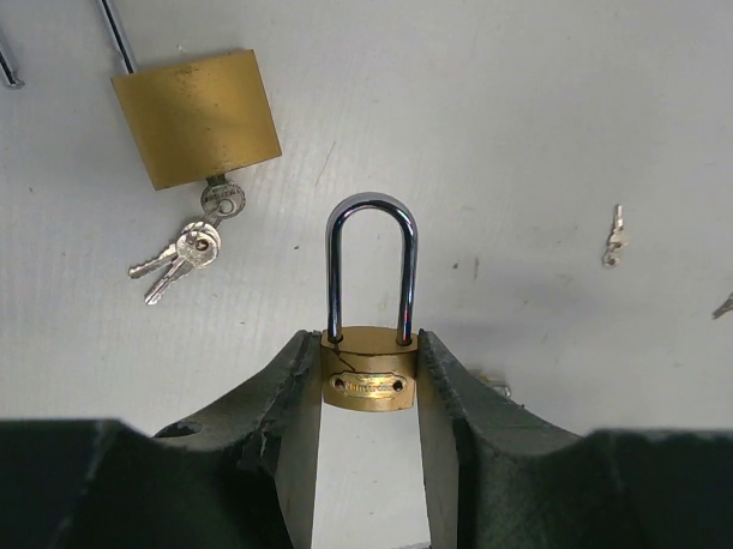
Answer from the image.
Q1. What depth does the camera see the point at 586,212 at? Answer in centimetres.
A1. Its depth is about 32.8 cm.

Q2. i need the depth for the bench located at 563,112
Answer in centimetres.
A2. Its depth is about 29.0 cm.

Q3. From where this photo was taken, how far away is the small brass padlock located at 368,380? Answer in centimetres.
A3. It's 14.3 cm away.

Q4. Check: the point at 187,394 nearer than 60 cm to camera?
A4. Yes

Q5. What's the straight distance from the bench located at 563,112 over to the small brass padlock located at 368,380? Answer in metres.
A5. ~0.233 m

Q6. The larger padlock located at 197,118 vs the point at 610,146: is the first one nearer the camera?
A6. Yes

